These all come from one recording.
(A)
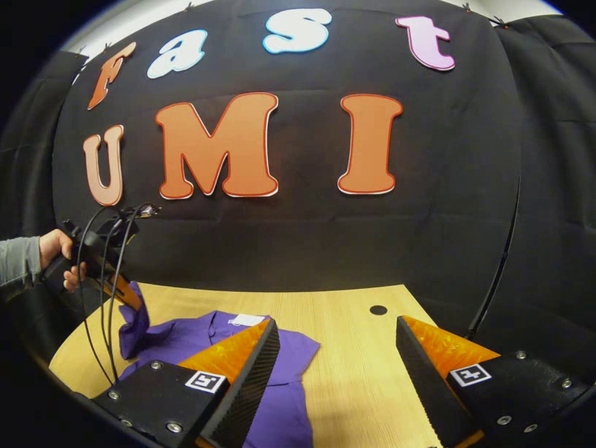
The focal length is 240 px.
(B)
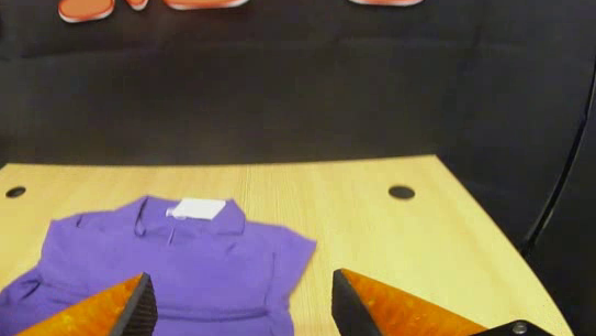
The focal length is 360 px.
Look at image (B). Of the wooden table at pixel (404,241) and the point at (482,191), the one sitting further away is the point at (482,191).
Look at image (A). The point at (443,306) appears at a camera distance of 74.0 cm.
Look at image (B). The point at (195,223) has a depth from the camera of 56.6 cm.
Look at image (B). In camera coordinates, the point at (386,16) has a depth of 55.6 cm.
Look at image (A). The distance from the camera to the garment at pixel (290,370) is 38.5 cm.
